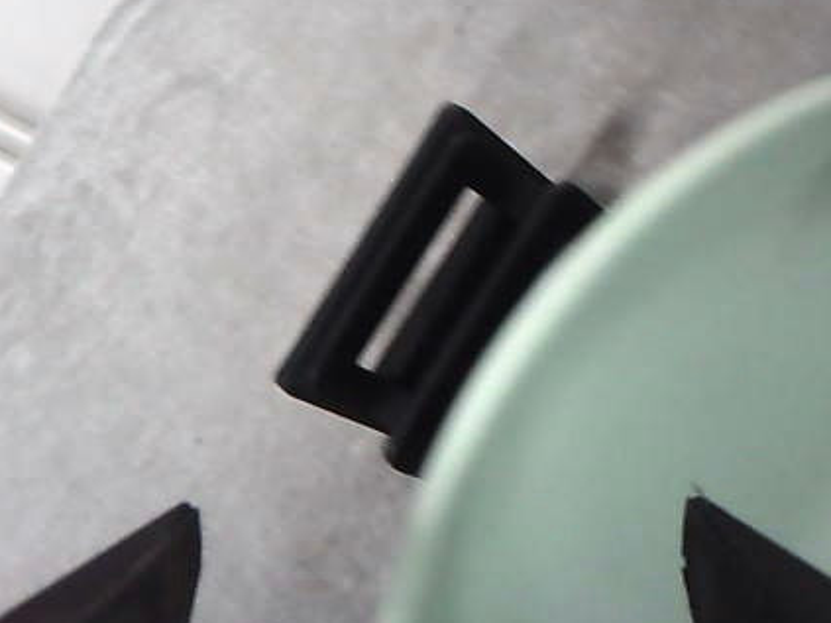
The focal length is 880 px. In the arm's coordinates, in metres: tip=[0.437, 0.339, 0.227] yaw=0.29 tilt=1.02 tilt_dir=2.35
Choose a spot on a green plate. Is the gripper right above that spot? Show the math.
Green plate: at (800, 331)
Spot straight below the gripper: (457, 534)
Error right in the picture ≈ 0.039 m
Error up in the picture ≈ 0.041 m
Picture right, in the arm's axes = (cos(yaw), sin(yaw)) = (cos(0.29), sin(0.29)) = (0.958, 0.286)
Picture up, in the arm's axes = (-sin(yaw), cos(yaw)) = (-0.286, 0.958)
Move = error right × picture right + error up × picture up = 0.039 × (0.958, 0.286) + 0.041 × (-0.286, 0.958) = (0.026, 0.050) m
Goal = tip + move = (0.437, 0.339) + (0.026, 0.050) = (0.463, 0.389) m
Length of the move = √(0.026² + 0.050²) = 0.056 m
Lined up (within 0.02 m)? 0.056 ≥ 0.02, so no
